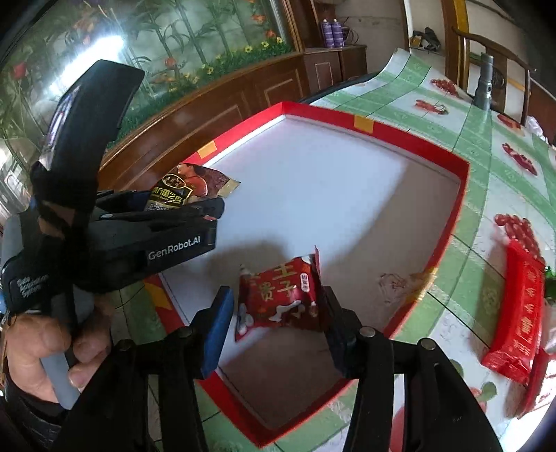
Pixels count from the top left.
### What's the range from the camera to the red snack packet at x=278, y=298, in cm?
10.8 centimeters.

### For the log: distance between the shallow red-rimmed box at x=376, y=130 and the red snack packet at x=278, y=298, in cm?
20.2 centimeters.

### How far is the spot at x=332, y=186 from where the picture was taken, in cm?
18.1 centimeters.

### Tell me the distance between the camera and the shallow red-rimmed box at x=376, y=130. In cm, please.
19.4 centimeters.

